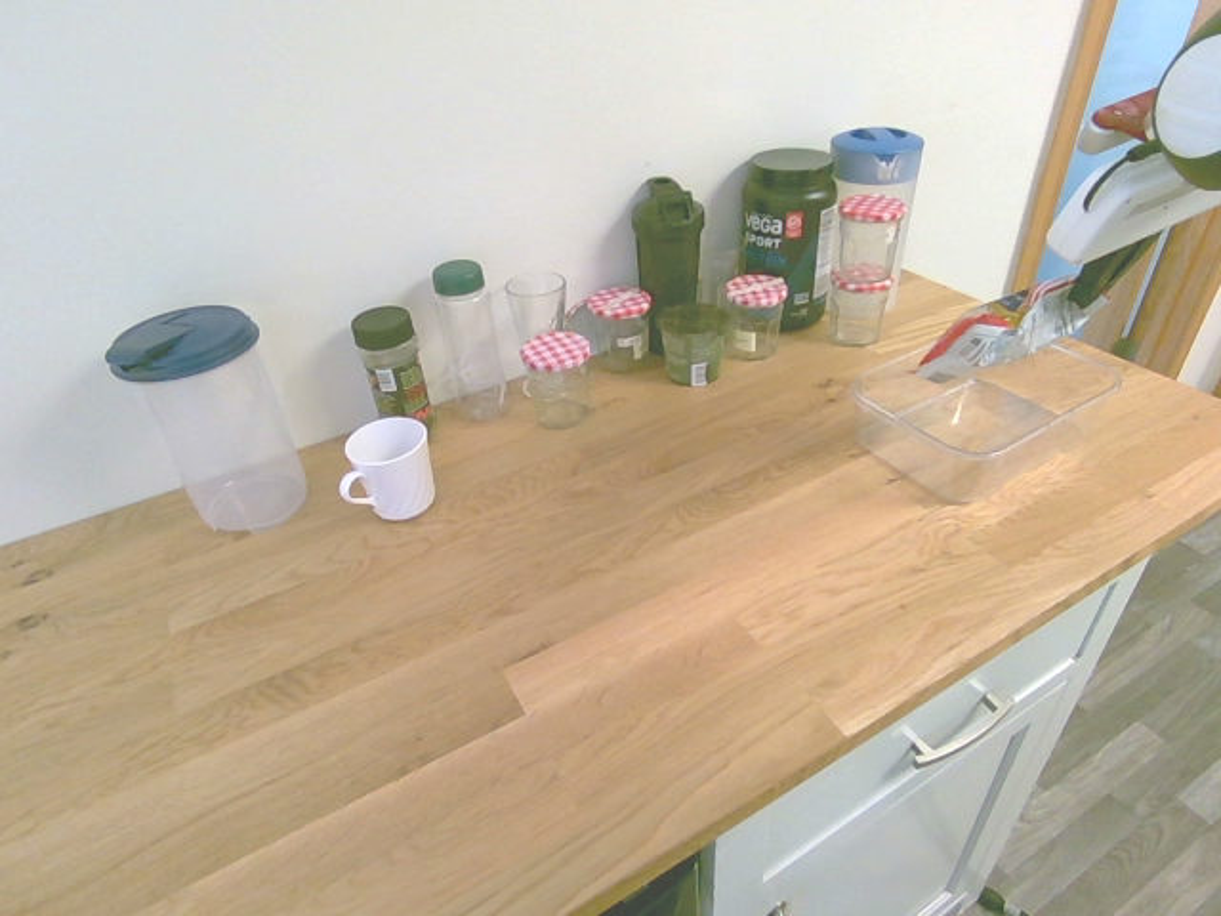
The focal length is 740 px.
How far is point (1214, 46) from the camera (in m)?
0.409
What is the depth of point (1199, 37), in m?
0.423
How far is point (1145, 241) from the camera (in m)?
0.632
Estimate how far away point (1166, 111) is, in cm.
43.7
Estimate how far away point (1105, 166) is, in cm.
55.2
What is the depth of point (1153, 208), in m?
0.575
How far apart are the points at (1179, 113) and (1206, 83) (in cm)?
1.9
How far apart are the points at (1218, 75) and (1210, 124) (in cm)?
2.5
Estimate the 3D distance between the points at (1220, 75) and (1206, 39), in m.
0.027
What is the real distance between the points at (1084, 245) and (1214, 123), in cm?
16.7
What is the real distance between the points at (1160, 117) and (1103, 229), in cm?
13.4
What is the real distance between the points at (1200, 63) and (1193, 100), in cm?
1.9
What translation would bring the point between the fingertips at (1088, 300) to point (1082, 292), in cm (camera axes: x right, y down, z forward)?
-1.1, -0.5, -0.9
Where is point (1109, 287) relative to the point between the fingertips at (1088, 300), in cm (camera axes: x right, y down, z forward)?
0.0, -0.6, -3.0
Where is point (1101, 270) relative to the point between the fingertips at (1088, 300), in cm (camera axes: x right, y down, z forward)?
-1.6, -1.8, -4.4
